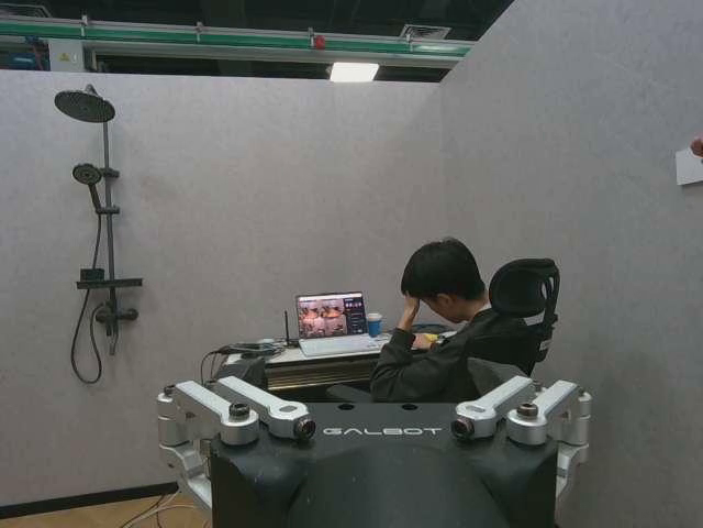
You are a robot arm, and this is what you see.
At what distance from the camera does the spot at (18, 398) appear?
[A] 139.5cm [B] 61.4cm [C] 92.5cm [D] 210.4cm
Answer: D
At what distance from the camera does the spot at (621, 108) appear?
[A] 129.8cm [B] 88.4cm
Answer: A
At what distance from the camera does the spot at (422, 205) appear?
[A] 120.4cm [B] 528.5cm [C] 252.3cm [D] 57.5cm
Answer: C
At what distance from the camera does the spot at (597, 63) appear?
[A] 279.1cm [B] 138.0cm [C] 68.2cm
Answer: B
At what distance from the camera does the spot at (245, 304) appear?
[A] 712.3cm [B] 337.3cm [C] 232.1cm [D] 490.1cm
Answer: C
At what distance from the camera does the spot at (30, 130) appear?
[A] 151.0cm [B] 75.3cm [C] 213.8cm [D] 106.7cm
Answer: C
